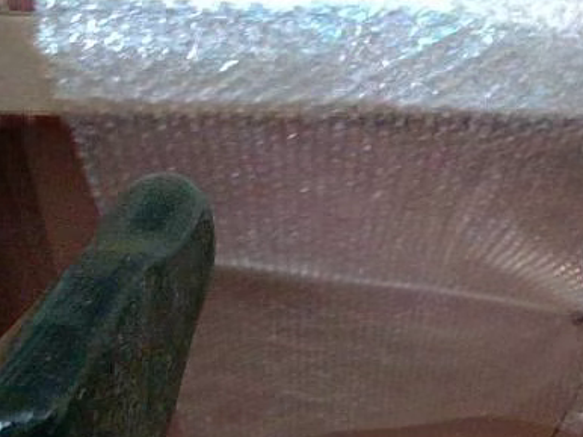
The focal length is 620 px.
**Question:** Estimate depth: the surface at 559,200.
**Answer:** 16.5 in.

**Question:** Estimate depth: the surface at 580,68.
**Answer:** 14.1 in.

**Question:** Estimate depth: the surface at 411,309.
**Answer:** 22.3 in.

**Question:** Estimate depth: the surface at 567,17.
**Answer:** 13.8 in.

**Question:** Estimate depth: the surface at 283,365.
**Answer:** 24.3 in.

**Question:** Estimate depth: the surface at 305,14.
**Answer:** 13.3 in.

